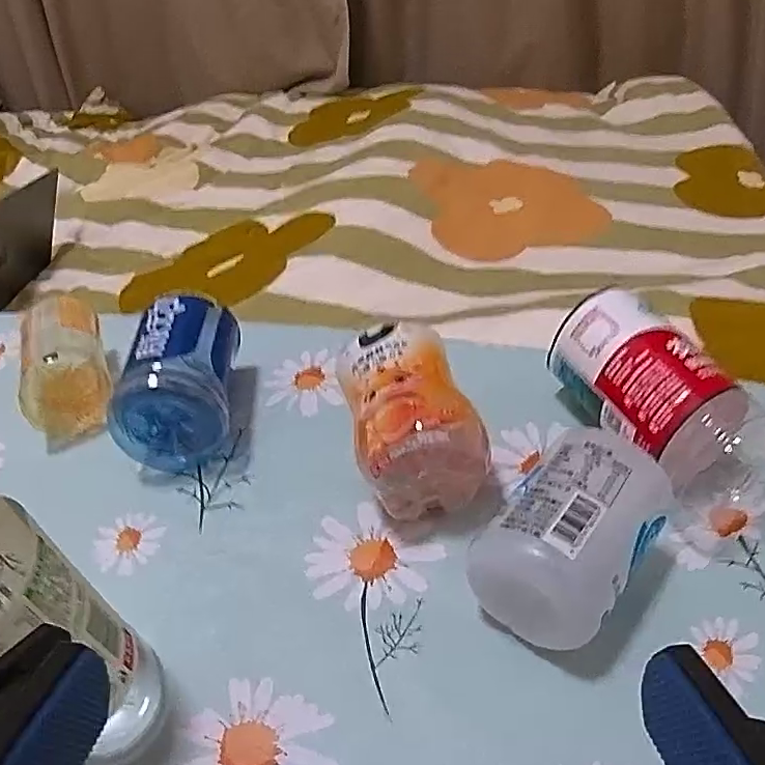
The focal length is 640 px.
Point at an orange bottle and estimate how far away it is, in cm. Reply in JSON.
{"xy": [422, 441], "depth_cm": 26.2}
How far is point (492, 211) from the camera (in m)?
0.83
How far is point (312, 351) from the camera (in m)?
0.39
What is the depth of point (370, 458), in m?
0.27
